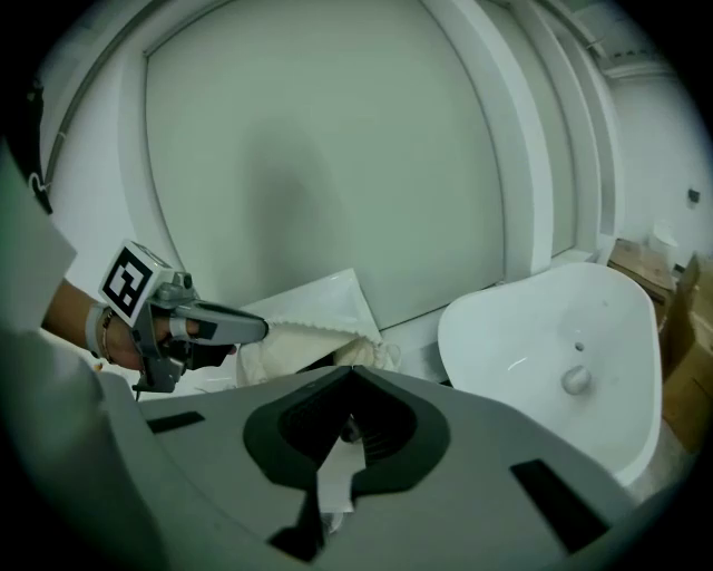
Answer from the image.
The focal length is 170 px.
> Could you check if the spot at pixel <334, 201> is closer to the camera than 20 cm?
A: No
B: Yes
A
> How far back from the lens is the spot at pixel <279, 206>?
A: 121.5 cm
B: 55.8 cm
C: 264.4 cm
B
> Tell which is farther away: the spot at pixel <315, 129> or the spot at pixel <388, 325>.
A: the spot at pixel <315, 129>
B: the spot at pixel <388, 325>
B
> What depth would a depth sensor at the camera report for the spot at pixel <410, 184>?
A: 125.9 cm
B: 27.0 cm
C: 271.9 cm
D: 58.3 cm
D
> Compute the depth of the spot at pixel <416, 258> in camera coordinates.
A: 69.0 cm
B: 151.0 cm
A
